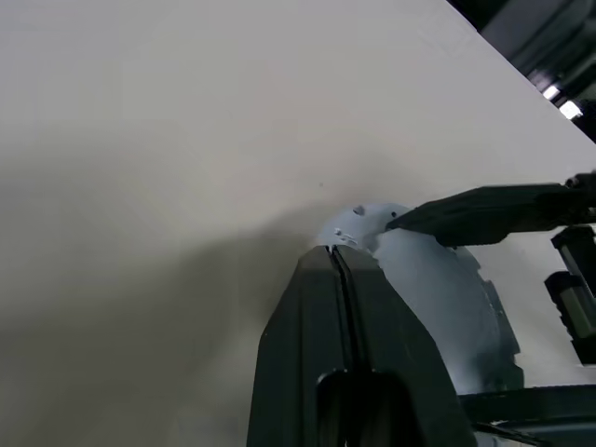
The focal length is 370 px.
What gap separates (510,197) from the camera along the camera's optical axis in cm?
13.9

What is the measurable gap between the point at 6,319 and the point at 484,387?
0.490 ft

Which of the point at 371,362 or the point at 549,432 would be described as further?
the point at 549,432

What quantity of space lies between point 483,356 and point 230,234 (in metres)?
0.104

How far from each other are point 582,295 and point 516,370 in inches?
1.67

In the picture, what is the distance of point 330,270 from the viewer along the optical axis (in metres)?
0.076

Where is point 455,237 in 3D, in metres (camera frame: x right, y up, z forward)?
(0.065, -0.005, 0.151)

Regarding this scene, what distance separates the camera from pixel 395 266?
0.441 feet

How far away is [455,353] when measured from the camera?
0.413 feet

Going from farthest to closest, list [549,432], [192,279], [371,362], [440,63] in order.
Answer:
1. [440,63]
2. [192,279]
3. [549,432]
4. [371,362]

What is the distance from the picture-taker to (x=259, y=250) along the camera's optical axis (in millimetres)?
148

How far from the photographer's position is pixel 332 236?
0.134 m

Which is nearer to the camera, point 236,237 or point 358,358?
point 358,358

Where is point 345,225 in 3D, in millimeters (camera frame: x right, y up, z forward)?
(18, 0, 138)

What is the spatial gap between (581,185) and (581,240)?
0.93 inches

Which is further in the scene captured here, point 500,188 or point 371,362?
point 500,188

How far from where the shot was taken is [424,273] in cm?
13.8

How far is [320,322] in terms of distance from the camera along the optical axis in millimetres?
63

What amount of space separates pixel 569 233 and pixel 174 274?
161 mm

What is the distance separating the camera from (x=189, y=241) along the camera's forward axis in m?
0.136

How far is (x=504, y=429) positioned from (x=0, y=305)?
0.140 metres

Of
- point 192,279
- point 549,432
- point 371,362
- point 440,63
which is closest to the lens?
point 371,362

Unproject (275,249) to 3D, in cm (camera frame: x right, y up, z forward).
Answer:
(-0.9, -1.0, 15.2)
